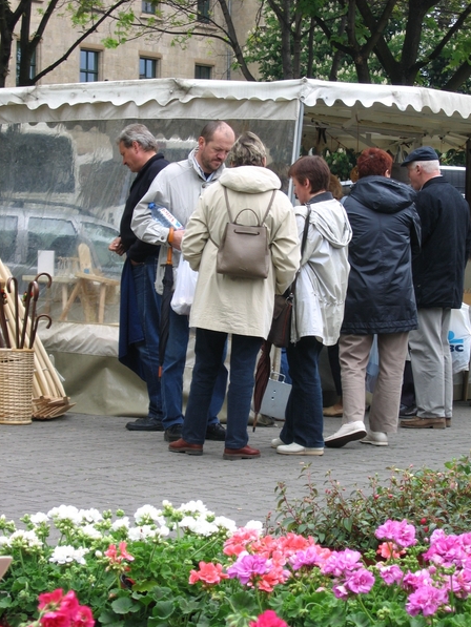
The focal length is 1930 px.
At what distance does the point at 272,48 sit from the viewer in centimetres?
5384

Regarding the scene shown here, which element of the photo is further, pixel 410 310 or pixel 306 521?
pixel 410 310

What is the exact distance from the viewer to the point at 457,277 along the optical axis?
15396mm

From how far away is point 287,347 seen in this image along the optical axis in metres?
12.2

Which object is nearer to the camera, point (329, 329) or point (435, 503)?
point (435, 503)

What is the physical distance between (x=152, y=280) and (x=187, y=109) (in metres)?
1.69

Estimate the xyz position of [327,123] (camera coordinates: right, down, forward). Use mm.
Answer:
(898, -1857, 18824)

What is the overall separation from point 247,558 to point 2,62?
22186mm

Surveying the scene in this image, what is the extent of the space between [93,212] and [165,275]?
9.68 ft

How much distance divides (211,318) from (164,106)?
3.74 metres

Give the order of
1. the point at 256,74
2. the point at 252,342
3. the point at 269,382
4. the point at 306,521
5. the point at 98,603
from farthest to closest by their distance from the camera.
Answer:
the point at 256,74
the point at 269,382
the point at 252,342
the point at 306,521
the point at 98,603

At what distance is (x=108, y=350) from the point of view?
15540mm

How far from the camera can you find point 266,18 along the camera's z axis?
4524 cm

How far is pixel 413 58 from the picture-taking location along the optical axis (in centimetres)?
2778

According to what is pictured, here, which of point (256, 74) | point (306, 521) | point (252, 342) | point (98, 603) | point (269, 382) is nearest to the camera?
point (98, 603)

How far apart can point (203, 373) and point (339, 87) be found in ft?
10.7

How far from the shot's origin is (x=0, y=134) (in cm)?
1687

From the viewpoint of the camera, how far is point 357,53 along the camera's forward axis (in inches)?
1083

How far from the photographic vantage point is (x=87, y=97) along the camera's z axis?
15384 millimetres

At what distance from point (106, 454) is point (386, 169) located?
118 inches

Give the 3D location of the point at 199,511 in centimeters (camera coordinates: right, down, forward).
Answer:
(-12, 64, 626)

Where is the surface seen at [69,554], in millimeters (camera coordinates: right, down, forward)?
(-482, 701, 5615)

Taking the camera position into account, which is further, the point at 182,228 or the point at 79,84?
the point at 79,84
